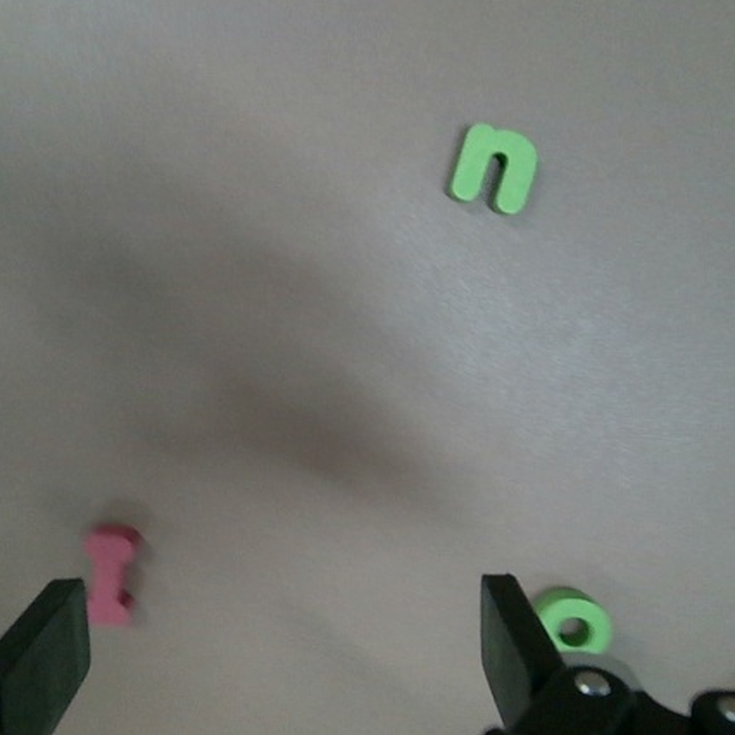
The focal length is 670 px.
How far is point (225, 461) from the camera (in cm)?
22.5
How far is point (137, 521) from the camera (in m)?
0.228
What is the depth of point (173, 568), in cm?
22.9
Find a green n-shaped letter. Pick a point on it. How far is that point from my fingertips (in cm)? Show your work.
Where the fingertips would meet: at (285, 587), depth ≈ 16.4 cm
Green n-shaped letter: at (489, 144), depth ≈ 20.5 cm
Ahead = object depth - fingertip depth = 20.5 - 16.4 = 4.1 cm
Right of the fingertips ≈ 6.0 cm
Down from the fingertips ≈ -12.1 cm
Straight-line distance = √(ahead² + right² + down²) = √(4.1² + 6.0² + (-12.1)²) = 14.1 cm
